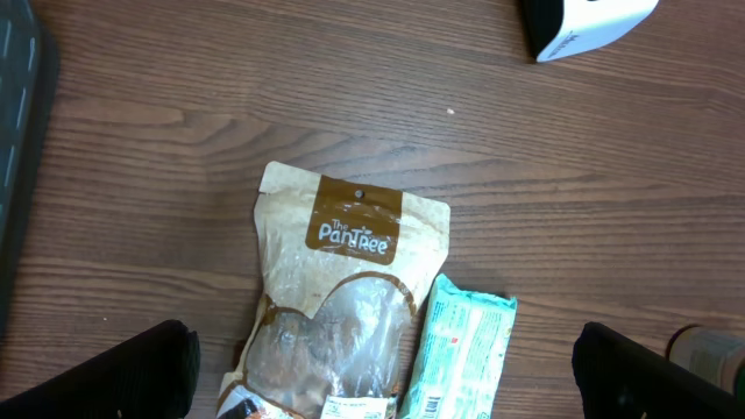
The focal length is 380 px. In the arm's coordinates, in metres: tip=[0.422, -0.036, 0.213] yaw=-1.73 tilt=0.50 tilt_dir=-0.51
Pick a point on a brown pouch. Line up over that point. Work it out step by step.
Brown pouch: at (349, 291)
Going straight down, the gripper lands at: (327, 258)
Gap right in the image ≈ 0.017 m
Gap up in the image ≈ -0.025 m
Image right, in the arm's axes = (cos(yaw), sin(yaw)) = (cos(-1.73), sin(-1.73)) = (-0.159, -0.987)
Image up, in the arm's axes = (-sin(yaw), cos(yaw)) = (0.987, -0.159)
Move = gap right × image right + gap up × image up = 0.017 × (-0.159, -0.987) + (-0.025) × (0.987, -0.159) = (-0.027, -0.013) m
Goal = tip + move = (0.422, -0.036) + (-0.027, -0.013) = (0.395, -0.049) m
Distance to move = √((-0.027)² + (-0.013)²) = 0.030 m
Lined up before moving (within 0.02 m)? 0.030 ≥ 0.02, so no
